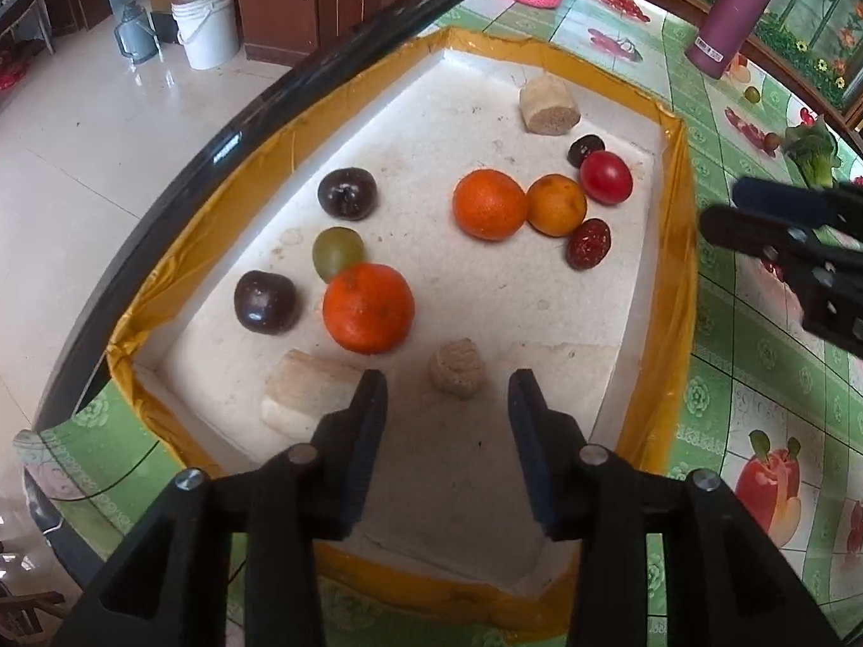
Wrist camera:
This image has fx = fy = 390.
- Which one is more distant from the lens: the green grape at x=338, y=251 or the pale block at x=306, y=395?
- The green grape.
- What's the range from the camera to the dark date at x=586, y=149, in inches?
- 9 inches.
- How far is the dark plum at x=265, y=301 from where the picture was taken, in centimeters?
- 14 centimeters.
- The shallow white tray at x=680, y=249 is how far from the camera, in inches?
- 6 inches.
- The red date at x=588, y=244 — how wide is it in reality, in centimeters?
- 2 centimeters.
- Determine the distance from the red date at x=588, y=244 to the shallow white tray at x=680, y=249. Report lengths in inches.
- 2 inches.
